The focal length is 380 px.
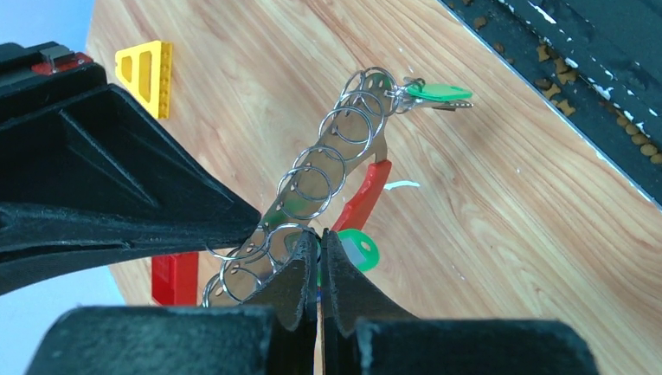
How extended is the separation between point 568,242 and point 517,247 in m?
0.03

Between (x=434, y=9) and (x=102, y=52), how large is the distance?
55.2 cm

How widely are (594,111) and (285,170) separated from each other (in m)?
0.25

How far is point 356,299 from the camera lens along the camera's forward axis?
0.269 feet

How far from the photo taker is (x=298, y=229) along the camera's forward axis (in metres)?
0.16

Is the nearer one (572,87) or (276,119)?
(572,87)

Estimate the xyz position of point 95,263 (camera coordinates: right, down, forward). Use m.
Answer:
(-0.085, 0.028, 0.132)

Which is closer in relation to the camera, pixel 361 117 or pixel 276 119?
pixel 361 117

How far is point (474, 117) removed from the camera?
0.25 m

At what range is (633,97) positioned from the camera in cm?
20.1

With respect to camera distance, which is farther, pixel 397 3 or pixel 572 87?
pixel 397 3

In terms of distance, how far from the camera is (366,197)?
198 mm

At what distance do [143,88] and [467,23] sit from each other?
42.4 cm

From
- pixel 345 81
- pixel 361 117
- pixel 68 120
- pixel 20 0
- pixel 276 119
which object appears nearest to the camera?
pixel 68 120

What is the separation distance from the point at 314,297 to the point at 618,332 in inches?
8.96

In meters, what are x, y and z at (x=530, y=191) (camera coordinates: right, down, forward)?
(0.126, 0.003, 0.237)

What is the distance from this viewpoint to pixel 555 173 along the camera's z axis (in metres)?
0.23

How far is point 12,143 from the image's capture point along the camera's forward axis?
0.390 feet

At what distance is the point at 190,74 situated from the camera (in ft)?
1.46

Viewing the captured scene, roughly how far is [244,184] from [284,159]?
71 millimetres

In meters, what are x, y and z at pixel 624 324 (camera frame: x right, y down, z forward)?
(0.170, 0.080, 0.217)

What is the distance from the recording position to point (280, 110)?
14.22 inches

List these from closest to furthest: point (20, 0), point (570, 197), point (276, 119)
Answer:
1. point (570, 197)
2. point (276, 119)
3. point (20, 0)
